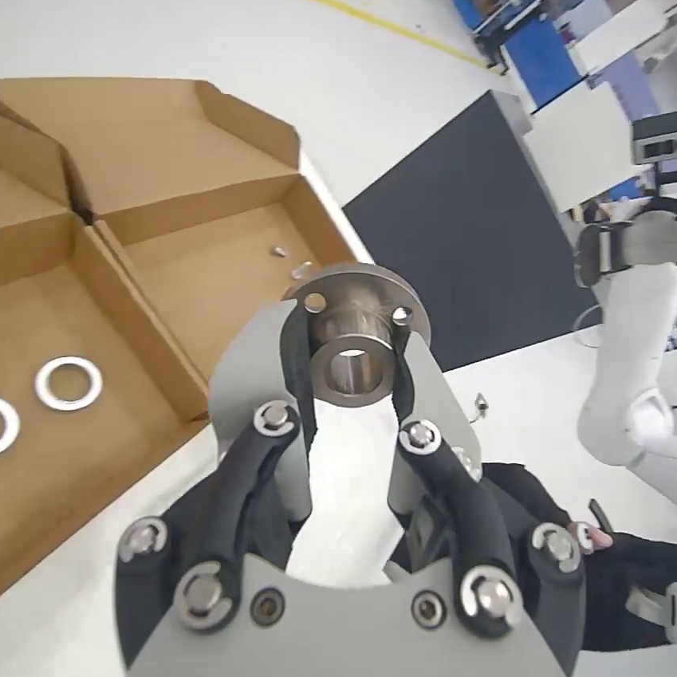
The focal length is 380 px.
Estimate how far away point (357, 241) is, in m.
0.72
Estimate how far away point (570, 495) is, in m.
2.77
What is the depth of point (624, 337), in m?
0.52
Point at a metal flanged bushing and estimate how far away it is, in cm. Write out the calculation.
Pixel: (352, 302)
Edges: (343, 264), (383, 396)
Size in pixels = √((383 − 343)² + (396 − 264)²) = 138 px
True size ≈ 4.7 cm
Distance = focal length × true size ÷ size in pixels = 380 × 4.7 ÷ 138 = 12.9 cm
